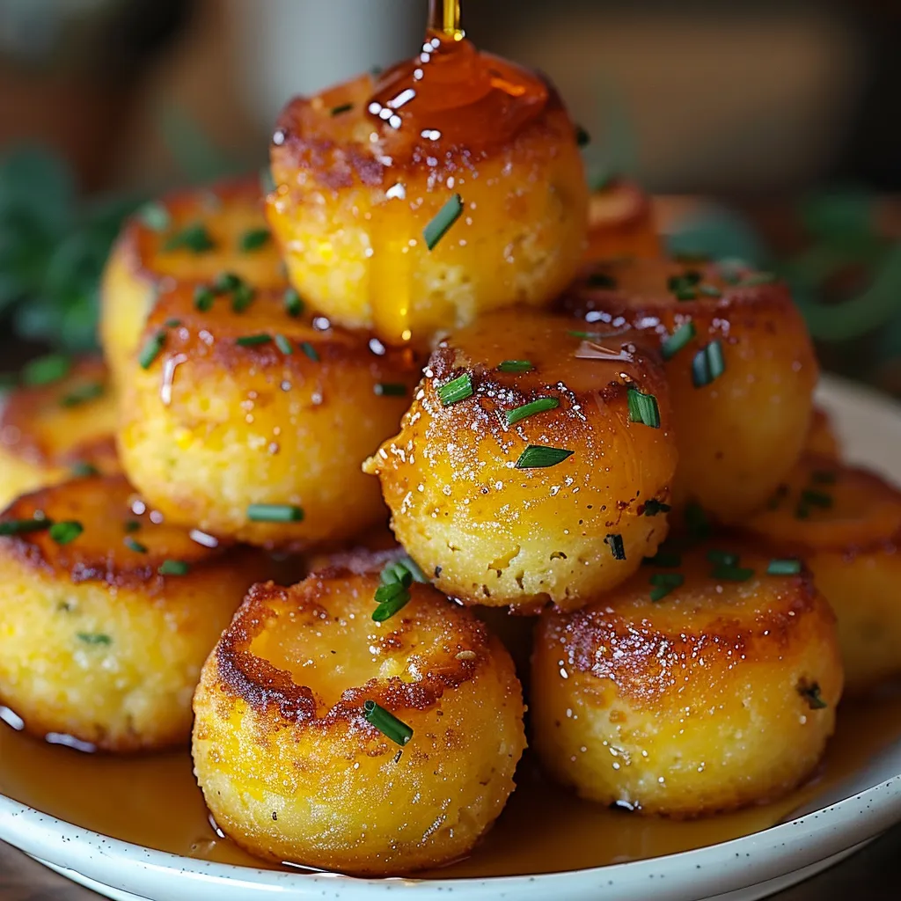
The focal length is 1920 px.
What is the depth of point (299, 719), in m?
0.256
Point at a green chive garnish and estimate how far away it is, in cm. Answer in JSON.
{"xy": [274, 513], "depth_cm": 28.7}
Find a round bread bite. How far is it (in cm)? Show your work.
Position in the image: (355, 726)
Endpoints: (196, 713), (523, 737)
Size in the image = sqrt((523 - 196)**2 + (737 - 713)**2) = 328 px
True size ~ 4.4 cm
Distance from the camera = focal length * true size / size in the image = 1920 * 4.4 / 328 = 25.8 cm
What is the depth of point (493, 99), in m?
0.285
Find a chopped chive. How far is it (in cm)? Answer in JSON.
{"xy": [443, 221], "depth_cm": 27.8}
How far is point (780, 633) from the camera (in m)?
0.273
